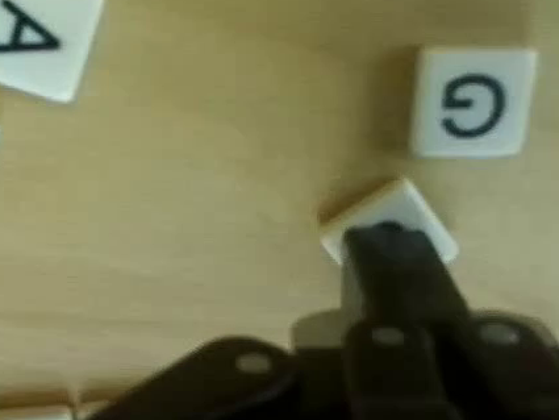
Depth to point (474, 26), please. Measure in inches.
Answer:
6.2 in
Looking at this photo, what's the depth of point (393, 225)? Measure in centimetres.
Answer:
17.2 cm
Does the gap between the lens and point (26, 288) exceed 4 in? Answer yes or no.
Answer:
yes
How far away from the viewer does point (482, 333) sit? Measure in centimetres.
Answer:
13.1 cm
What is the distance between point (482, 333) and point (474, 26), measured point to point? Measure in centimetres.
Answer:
5.4 cm
